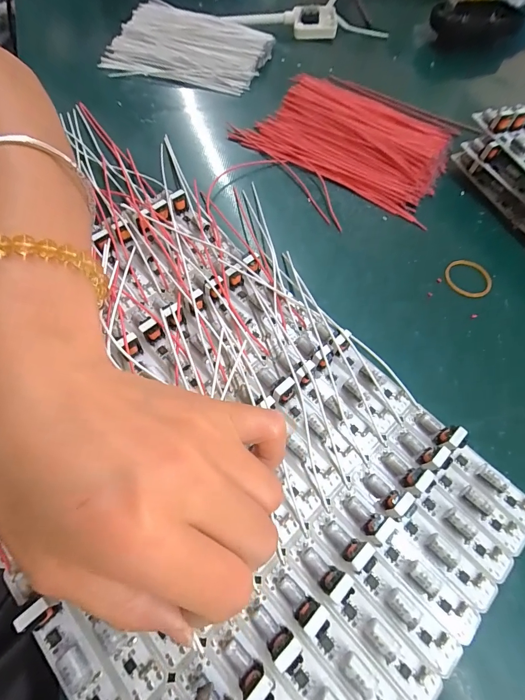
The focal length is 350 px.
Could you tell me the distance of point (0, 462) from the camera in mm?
102

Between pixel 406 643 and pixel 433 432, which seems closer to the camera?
pixel 406 643

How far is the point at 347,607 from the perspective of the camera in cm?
14.8

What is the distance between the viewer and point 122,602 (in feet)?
0.38

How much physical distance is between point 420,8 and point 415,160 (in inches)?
15.03

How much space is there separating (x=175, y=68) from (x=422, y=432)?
1.364 ft

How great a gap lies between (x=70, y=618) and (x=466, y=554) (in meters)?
0.17

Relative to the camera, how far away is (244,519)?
121mm

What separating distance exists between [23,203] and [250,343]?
146 mm

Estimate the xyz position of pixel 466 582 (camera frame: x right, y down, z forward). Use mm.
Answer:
(90, 103, 155)

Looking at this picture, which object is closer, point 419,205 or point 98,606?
point 98,606

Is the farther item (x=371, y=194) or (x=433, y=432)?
(x=371, y=194)

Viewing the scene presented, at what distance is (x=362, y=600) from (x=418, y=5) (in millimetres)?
680

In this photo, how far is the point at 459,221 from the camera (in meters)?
0.27

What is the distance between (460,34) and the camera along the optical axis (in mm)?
428

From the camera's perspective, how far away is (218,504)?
0.376ft

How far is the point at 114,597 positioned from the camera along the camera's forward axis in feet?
0.38

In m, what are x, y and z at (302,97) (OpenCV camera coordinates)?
(0.037, -0.232, 0.321)

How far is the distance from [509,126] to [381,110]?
0.11m

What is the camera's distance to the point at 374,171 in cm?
28.8

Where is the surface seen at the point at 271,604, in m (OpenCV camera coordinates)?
(0.004, 0.107, 0.147)

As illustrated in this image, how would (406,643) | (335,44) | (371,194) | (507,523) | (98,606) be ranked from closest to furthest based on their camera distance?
(98,606) < (406,643) < (507,523) < (371,194) < (335,44)

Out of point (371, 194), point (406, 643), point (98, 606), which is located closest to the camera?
point (98, 606)
